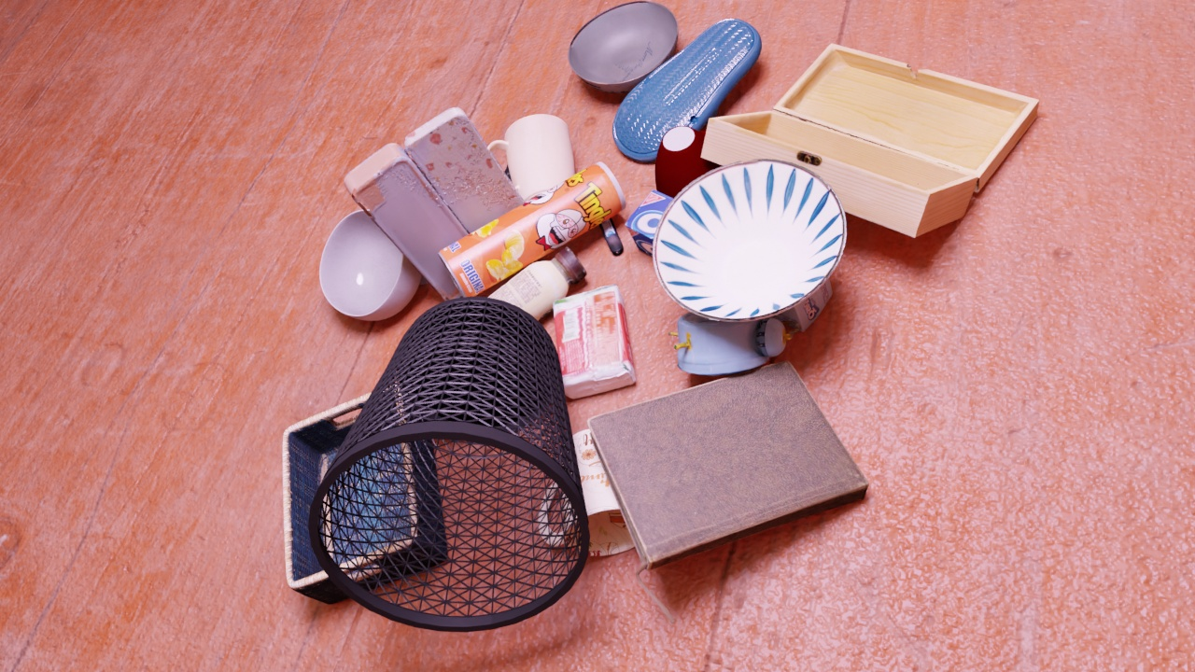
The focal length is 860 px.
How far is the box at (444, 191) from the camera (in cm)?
95.4
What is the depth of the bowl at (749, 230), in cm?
81.0
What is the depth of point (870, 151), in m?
0.856
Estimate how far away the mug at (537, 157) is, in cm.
103.2
